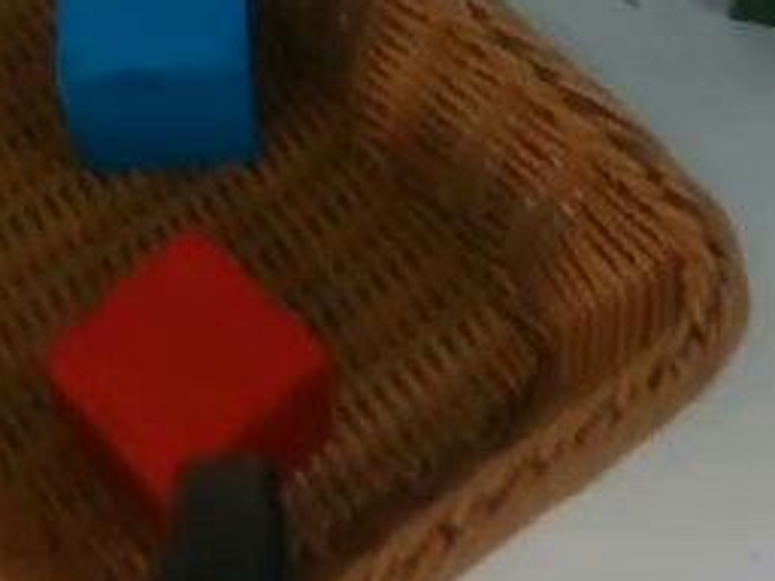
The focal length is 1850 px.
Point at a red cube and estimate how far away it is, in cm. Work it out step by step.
Location: (189, 367)
Edge pixels: (109, 464), (279, 310)
Apparent size = sqrt((279 - 109)^2 + (464 - 310)^2) = 229 px
Actual size ≈ 5.3 cm
Depth = focal length * actual size / apparent size = 1850 * 5.3 / 229 = 42.8 cm
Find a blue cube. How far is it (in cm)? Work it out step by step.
Location: (155, 28)
Edge pixels: (57, 50), (250, 36)
Apparent size = sqrt((250 - 57)^2 + (50 - 36)^2) = 194 px
Actual size ≈ 5.0 cm
Depth = focal length * actual size / apparent size = 1850 * 5.0 / 194 = 47.7 cm
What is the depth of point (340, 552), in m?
0.450
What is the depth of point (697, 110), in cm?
51.9
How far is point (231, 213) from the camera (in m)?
0.505
